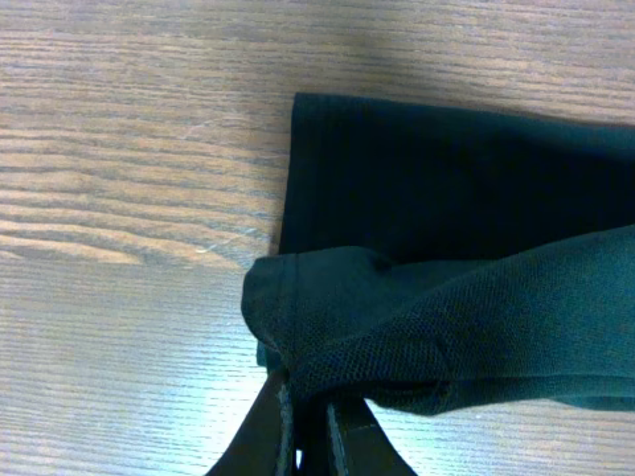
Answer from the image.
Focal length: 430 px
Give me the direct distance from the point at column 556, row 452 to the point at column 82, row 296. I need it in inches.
I get 12.0 in.

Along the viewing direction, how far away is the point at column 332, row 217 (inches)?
Somewhere near 10.3 in.

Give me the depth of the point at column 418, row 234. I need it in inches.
Looks like 10.3 in.

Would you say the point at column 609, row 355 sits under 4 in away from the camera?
no

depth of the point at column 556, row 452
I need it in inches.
Close to 10.2 in.

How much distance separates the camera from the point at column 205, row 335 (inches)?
Looks like 10.3 in.

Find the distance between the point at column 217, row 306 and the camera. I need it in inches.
10.3 in from the camera.

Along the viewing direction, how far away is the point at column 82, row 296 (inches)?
That's 10.3 in.

